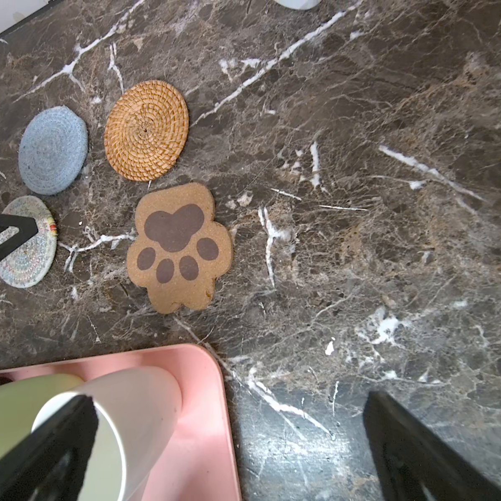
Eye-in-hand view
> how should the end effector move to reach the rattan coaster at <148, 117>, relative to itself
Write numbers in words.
Four inches to the left / three inches up / eleven inches forward.
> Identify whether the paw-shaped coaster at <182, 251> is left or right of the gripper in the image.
Left.
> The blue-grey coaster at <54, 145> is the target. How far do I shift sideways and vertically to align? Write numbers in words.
Nine inches to the left / two inches up.
